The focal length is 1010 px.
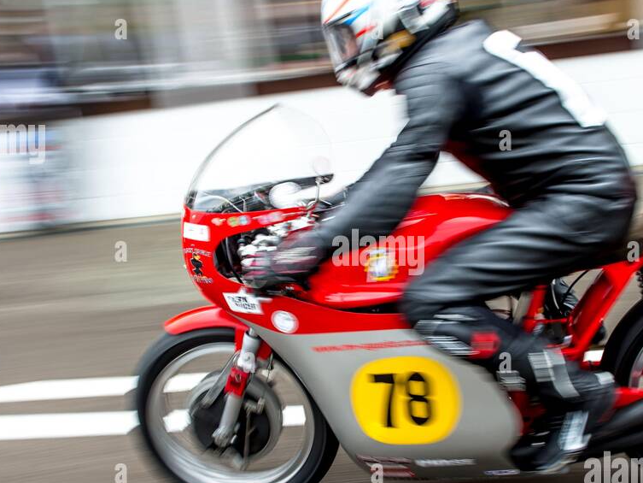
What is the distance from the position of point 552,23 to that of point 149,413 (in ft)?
26.1

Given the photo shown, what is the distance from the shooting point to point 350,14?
3.04 meters

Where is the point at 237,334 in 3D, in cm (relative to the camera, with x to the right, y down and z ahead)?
(-29, 33, 353)

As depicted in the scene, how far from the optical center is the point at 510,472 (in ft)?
10.6

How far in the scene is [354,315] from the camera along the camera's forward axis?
319 cm

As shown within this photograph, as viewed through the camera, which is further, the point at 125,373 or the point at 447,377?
the point at 125,373

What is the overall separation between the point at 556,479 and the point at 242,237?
1.45 m

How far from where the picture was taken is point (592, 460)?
3.53 m

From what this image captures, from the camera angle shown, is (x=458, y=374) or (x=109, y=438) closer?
(x=458, y=374)

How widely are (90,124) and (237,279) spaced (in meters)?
8.23

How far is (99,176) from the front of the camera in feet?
36.2

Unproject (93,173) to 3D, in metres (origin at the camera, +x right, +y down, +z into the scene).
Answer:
(-2.44, -0.73, 11.01)

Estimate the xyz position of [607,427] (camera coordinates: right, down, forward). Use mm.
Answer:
(896, 583, 3089)

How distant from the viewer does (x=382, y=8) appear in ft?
9.86

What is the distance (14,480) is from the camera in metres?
4.27

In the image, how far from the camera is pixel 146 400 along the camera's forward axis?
356 cm

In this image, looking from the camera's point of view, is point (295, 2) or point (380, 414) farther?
point (295, 2)

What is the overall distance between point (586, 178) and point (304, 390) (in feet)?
4.00

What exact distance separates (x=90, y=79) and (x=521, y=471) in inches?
352

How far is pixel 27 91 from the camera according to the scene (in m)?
11.0

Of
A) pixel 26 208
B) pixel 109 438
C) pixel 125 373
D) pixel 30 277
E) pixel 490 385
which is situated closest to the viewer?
pixel 490 385

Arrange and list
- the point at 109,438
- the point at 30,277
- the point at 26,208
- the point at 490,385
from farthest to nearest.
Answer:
the point at 26,208, the point at 30,277, the point at 109,438, the point at 490,385

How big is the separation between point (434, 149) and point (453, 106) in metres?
0.13
